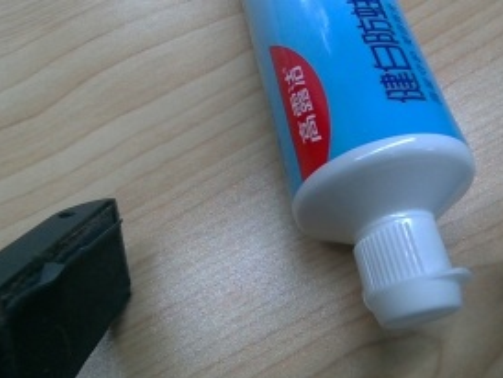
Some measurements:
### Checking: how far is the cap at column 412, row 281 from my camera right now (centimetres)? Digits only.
6.9

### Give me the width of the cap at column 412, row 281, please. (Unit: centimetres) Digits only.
1.6

